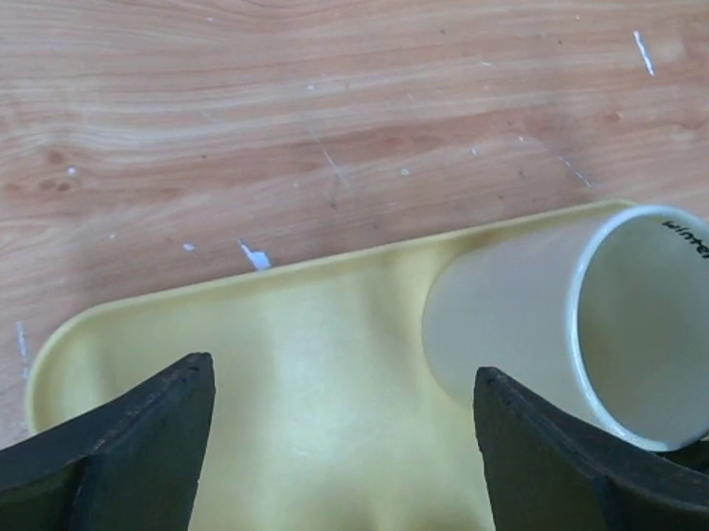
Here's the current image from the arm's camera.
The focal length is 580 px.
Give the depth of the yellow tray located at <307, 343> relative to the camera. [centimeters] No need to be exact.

24 cm

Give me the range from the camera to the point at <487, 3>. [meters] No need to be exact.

0.30 m

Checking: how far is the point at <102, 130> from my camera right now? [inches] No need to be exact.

9 in

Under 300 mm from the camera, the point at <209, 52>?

yes

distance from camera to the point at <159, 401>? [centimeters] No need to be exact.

11 cm

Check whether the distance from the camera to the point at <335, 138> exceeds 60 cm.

no

